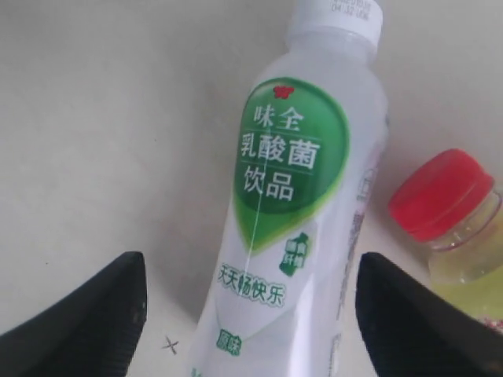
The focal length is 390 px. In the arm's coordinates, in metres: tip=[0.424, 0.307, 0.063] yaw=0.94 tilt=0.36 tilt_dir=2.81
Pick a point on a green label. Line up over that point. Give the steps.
Green label: at (292, 195)
Where the gripper would land: (254, 258)
Error right in the picture: about 0.014 m
Error up in the picture: about 0.024 m
Picture right, in the arm's axes = (cos(yaw), sin(yaw)) = (cos(0.94), sin(0.94)) = (0.590, 0.808)
Picture up, in the arm's axes = (-sin(yaw), cos(yaw)) = (-0.808, 0.590)
Move = error right * picture right + error up * picture up = 0.014 * (0.590, 0.808) + 0.024 * (-0.808, 0.590) = (-0.011, 0.025) m
Target = tip + move = (0.424, 0.307) + (-0.011, 0.025) = (0.413, 0.332) m
Length of the move = sqrt((-0.011)^2 + 0.025^2) = 0.027 m
Lined up to begin with (within 0.02 m)? 0.027 >= 0.02, so no
